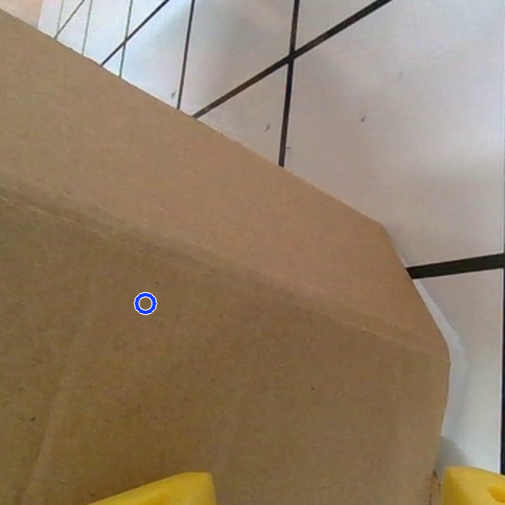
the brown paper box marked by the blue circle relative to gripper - 2.8 centimetres to the left, 3.3 centimetres up and 0.7 centimetres forward
